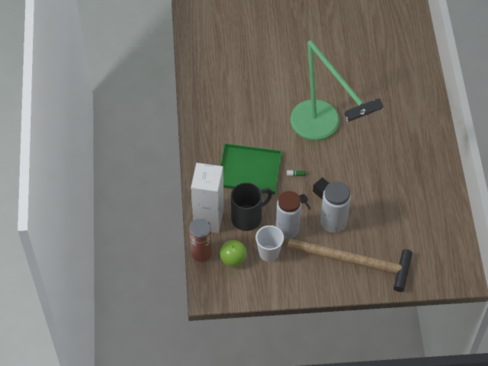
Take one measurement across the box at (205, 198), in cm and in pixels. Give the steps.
Physical size ≈ 8.2 cm
Edge pixels: (191, 198), (223, 198)
Apparent size = 223 - 191 = 32 px
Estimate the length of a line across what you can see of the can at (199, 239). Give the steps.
Physical size ≈ 5.1 cm
Edge pixels: (190, 240), (210, 239)
Apparent size = √((210 - 190)² + (240 - 239)²) = 20 px
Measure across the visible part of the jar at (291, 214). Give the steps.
Physical size ≈ 5.7 cm
Edge pixels: (277, 214), (300, 215)
Apparent size = √((300 - 277)² + (215 - 214)²) = 23 px
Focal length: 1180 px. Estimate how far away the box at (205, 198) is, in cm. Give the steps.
Depth = focal length · physical size / apparent size = 1180 · 8.2 / 32 = 302.4 cm
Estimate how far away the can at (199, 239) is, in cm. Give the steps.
Depth = focal length · physical size / apparent size = 1180 · 5.1 / 20 = 300.9 cm
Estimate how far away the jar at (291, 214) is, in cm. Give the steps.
Depth = focal length · physical size / apparent size = 1180 · 5.7 / 23 = 292.4 cm
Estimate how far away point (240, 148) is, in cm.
316.4
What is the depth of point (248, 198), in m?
3.040
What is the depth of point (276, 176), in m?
3.117
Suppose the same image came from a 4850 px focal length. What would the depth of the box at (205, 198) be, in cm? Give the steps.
Depth = focal length · physical size / apparent size = 4850 · 8.2 / 32 = 1242.8 cm
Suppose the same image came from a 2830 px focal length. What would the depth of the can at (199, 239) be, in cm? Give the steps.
Depth = focal length · physical size / apparent size = 2830 · 5.1 / 20 = 721.6 cm
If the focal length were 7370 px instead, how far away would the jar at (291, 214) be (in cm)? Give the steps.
Depth = focal length · physical size / apparent size = 7370 · 5.7 / 23 = 1826.5 cm
